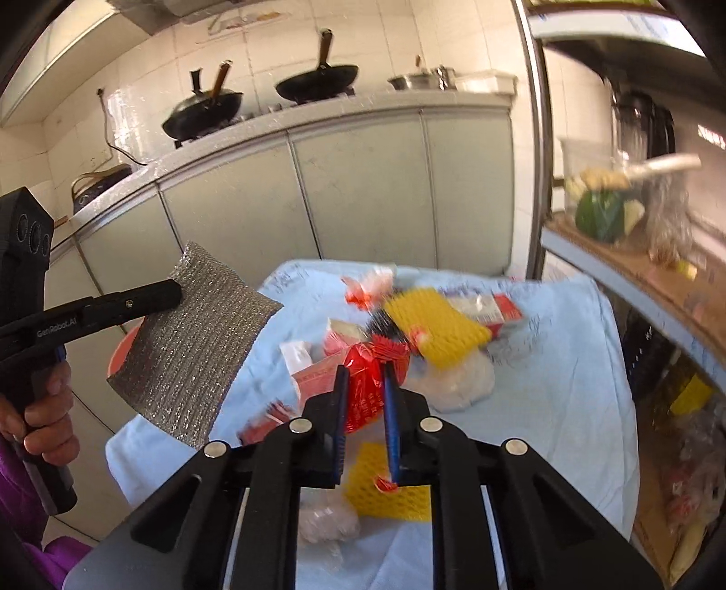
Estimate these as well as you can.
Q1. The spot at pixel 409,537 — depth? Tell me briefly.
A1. Estimated at 0.140 meters.

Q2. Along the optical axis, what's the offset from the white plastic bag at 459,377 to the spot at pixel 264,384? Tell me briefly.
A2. 0.088 meters behind.

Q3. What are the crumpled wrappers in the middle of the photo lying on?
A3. They are lying on a light blue cloth.

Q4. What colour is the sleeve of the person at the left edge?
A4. Purple

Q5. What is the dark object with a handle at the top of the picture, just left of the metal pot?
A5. It is a black frying pan or wok.

